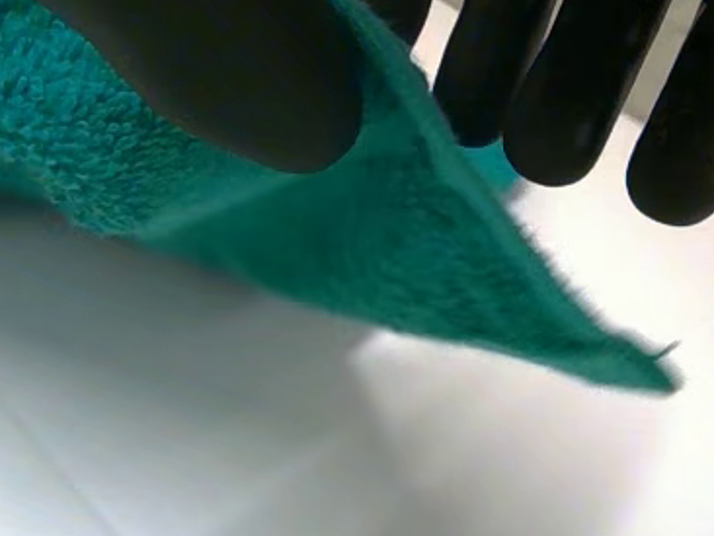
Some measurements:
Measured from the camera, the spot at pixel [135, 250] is 33.5 centimetres away.
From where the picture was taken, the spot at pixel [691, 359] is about 38.9 centimetres away.
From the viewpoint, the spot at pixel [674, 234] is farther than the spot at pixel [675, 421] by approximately 13.7 centimetres.
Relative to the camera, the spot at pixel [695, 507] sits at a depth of 31.6 centimetres.
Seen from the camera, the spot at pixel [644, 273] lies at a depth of 44.0 centimetres.
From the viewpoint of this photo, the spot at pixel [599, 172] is 51.9 centimetres away.
